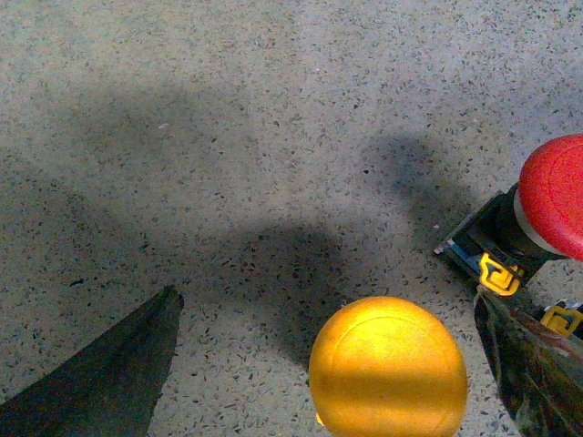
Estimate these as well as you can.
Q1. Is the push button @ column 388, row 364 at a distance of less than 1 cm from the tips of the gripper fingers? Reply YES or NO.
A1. NO

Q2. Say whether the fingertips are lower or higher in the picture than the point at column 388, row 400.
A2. higher

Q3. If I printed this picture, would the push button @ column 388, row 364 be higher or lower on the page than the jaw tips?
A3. lower

